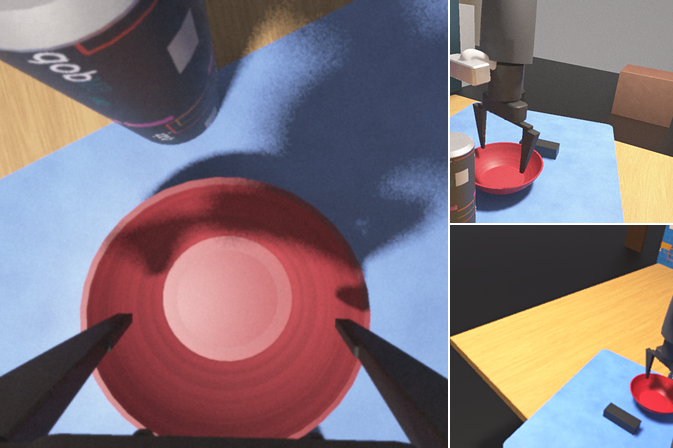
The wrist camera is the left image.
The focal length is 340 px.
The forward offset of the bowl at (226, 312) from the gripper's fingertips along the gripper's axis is 1.5 in.
